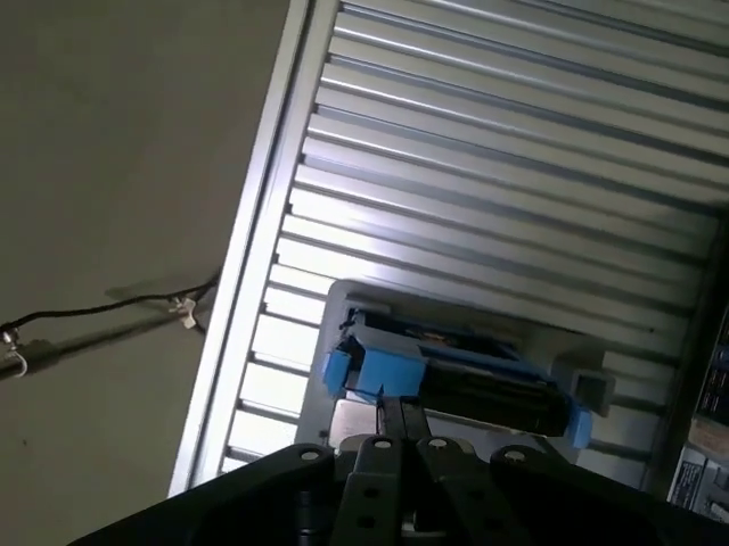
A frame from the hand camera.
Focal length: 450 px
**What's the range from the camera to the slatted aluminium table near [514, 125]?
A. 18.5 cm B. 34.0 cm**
B

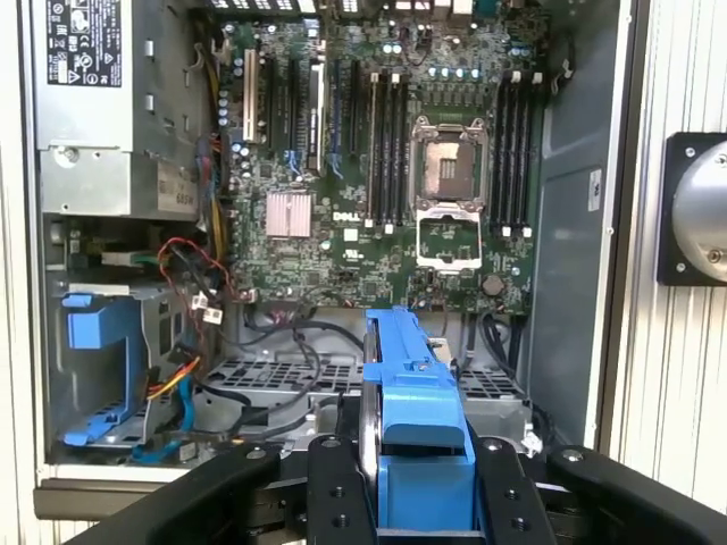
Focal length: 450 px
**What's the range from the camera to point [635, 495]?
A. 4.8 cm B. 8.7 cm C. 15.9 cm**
B

